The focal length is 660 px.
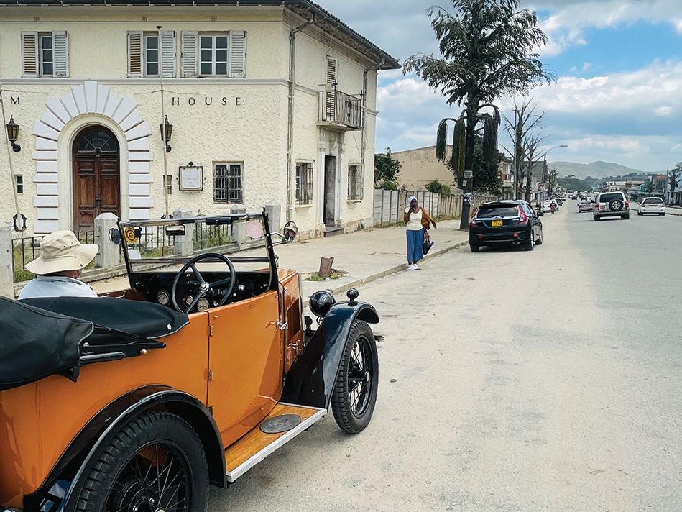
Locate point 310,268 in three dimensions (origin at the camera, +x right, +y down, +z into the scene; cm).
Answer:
(-68, 28, 1455)

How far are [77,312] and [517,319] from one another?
7.25m

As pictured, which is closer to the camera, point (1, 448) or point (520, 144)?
point (1, 448)

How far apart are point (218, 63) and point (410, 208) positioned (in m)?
8.54

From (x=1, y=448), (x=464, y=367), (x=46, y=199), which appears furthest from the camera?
(x=46, y=199)

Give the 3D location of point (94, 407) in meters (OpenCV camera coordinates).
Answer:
(-0.98, 0.60, 2.53)

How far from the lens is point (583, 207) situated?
76.5 metres

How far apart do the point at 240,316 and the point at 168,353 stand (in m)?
0.68

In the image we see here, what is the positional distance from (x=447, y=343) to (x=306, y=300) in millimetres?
3405

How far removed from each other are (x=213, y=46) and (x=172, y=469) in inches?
745

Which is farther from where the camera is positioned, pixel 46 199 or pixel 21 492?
pixel 46 199

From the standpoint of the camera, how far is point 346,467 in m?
4.18

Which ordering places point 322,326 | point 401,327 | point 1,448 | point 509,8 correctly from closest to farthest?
1. point 1,448
2. point 322,326
3. point 401,327
4. point 509,8

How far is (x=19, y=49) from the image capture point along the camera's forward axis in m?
19.3

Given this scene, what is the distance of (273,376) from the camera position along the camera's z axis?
13.5ft

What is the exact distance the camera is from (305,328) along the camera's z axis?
4.96 metres

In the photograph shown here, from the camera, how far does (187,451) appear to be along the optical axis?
282 cm

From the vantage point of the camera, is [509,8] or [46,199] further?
[509,8]

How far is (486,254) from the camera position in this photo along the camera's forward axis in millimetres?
19221

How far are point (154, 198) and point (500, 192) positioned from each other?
22.1 meters

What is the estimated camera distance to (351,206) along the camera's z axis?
1050 inches

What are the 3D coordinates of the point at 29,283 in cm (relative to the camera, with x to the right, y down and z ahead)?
(-160, 14, 327)

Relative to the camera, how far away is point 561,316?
9167 mm
